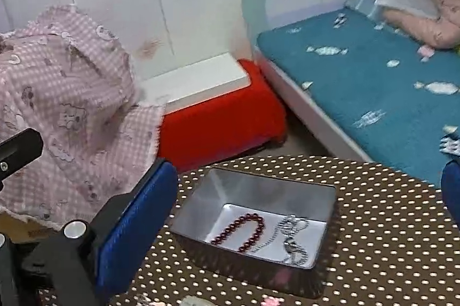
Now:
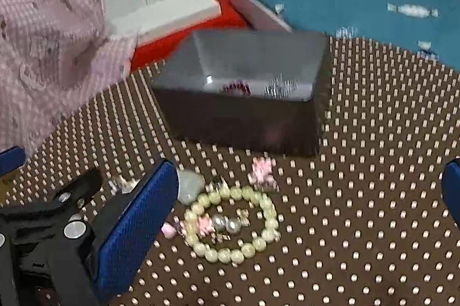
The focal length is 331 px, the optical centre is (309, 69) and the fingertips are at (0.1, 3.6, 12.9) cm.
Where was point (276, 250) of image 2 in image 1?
out of view
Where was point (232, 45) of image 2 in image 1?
[247, 183]
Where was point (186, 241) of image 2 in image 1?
out of view
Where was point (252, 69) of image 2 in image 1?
[267, 202]
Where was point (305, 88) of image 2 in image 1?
[317, 226]
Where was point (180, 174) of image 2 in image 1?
[197, 300]
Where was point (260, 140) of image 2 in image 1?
[269, 281]
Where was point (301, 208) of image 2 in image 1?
out of view
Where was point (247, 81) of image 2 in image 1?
[261, 213]
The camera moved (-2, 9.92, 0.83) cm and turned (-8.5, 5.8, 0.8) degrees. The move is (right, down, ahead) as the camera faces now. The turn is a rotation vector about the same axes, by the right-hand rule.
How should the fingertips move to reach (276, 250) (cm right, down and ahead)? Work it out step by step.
In image 1: out of view, so can't triangulate
Estimated depth ≈ 20.7 cm
Right of the camera ≈ -2.3 cm
Down from the camera ≈ 12.7 cm
From the fingertips = (right, down, depth) − fingertips = (-2.3, 12.7, 20.7) − (0.1, 3.6, 12.9) = (-2.4, 9.1, 7.8) cm
Between the fingers? no
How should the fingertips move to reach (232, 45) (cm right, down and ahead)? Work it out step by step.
In image 1: (247, 183)
Lens distortion: too large to triangulate
Estimated depth ≈ 33.1 cm
Right of the camera = (x − centre x) × depth ÷ focal length = (232 − 309) × 33.1 ÷ 331 = -7.7 cm
Down from the camera = (y − centre y) × depth ÷ focal length = (45 − 69) × 33.1 ÷ 331 = -2.4 cm
From the fingertips = (right, down, depth) − fingertips = (-7.7, -2.4, 33.1) − (0.1, 3.6, 12.9) = (-7.8, -6.0, 20.2) cm
Between the fingers? no
